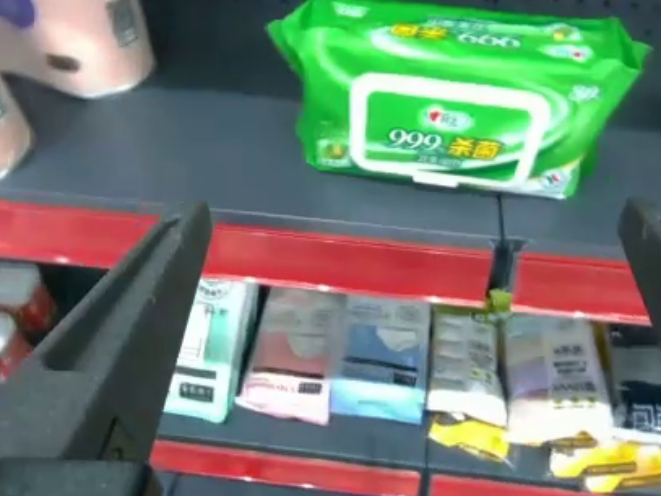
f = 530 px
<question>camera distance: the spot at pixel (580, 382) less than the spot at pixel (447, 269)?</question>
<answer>No.</answer>
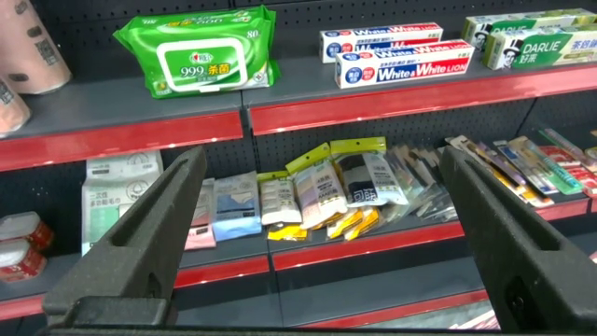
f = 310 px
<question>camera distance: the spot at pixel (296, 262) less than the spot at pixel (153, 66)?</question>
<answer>No.</answer>
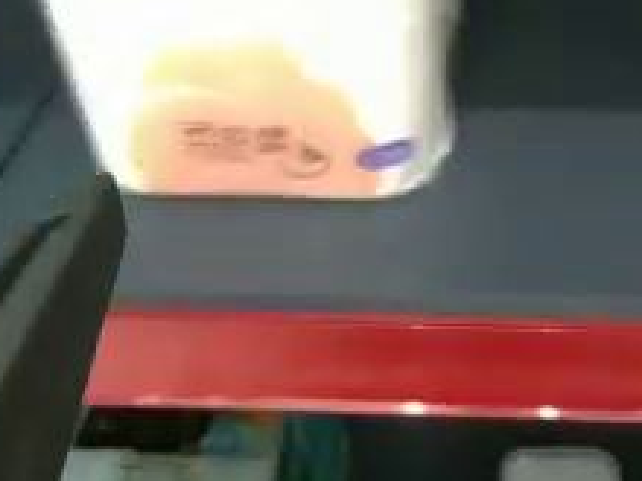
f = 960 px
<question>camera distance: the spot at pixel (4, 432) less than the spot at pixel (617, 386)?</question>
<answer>Yes.</answer>
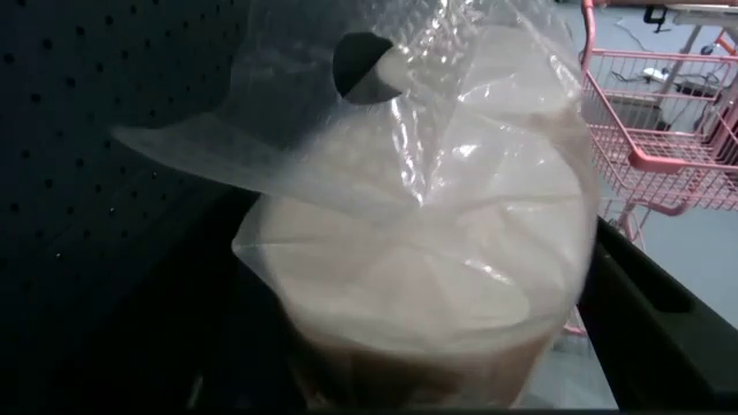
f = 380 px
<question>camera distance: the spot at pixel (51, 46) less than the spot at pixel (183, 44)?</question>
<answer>Yes.</answer>
